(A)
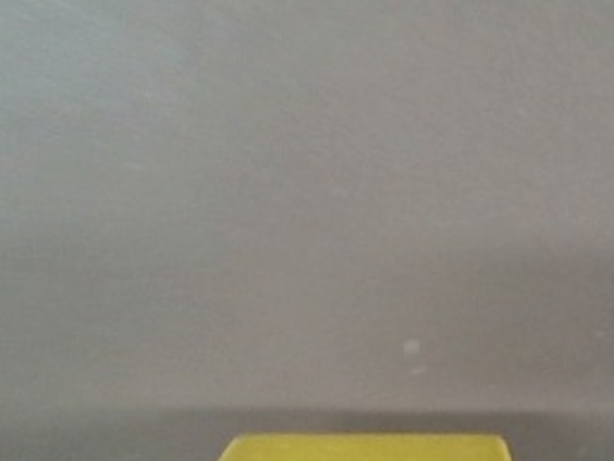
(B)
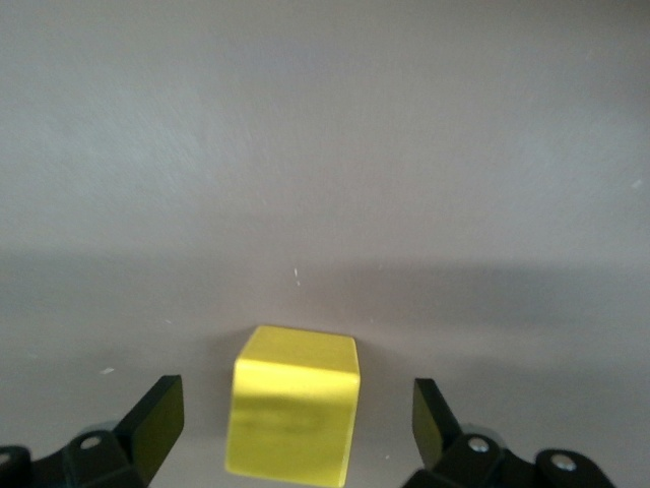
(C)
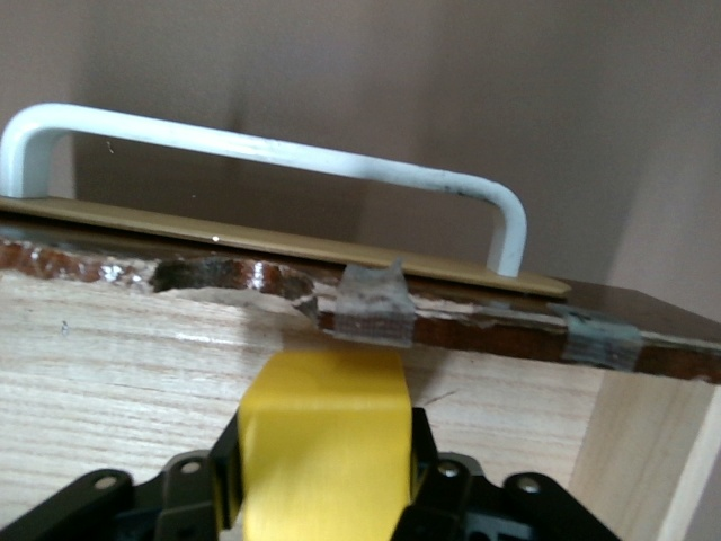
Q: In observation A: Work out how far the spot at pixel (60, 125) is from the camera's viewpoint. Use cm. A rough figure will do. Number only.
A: 21
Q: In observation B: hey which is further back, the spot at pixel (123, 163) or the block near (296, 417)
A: spot at pixel (123, 163)
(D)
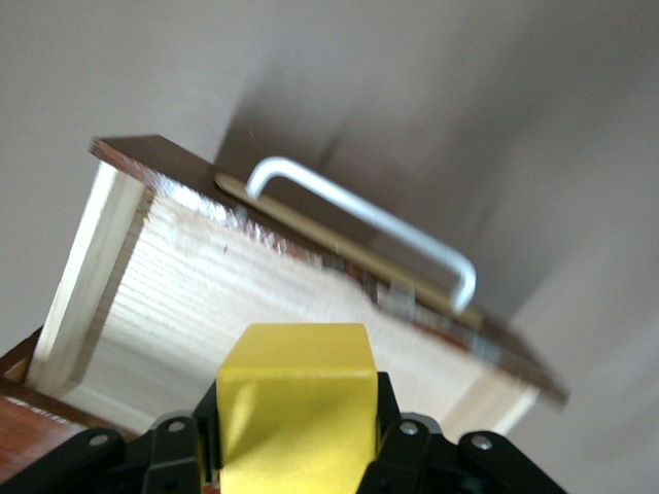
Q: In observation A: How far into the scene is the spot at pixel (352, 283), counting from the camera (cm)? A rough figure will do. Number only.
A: 20
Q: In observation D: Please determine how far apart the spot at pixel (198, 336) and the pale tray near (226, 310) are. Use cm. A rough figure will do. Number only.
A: 4
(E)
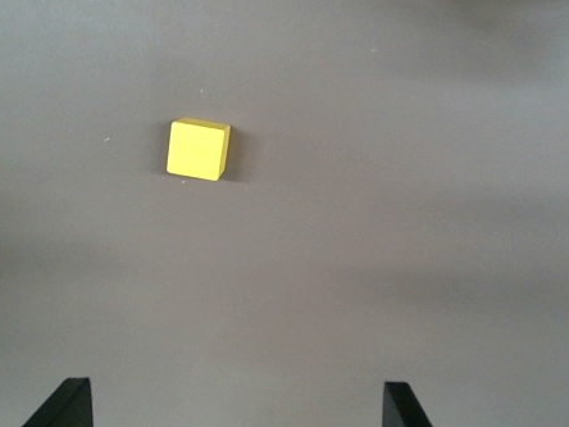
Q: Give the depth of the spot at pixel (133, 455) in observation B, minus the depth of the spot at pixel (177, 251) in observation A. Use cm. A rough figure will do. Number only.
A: -9
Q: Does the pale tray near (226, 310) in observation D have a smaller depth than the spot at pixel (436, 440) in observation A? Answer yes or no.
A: No.
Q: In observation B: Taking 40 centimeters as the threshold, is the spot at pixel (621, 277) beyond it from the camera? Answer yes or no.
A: No.
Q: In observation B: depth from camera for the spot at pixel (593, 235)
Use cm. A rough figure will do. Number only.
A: 19
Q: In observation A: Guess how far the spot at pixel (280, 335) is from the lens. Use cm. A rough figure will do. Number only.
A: 21
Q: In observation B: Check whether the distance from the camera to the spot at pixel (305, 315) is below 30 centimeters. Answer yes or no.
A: Yes.
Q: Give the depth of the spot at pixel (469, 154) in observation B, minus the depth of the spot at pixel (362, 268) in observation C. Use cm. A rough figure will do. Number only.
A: 6
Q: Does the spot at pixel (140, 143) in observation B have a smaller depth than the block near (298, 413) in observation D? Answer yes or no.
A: No.
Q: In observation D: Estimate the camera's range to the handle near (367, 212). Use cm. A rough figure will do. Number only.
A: 26
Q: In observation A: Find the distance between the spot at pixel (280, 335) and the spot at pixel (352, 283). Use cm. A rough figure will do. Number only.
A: 2
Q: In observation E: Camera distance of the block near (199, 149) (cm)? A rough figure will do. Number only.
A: 46
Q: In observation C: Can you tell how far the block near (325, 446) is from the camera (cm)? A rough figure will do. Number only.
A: 13
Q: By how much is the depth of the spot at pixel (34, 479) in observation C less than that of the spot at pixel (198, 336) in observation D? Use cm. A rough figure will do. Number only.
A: 13
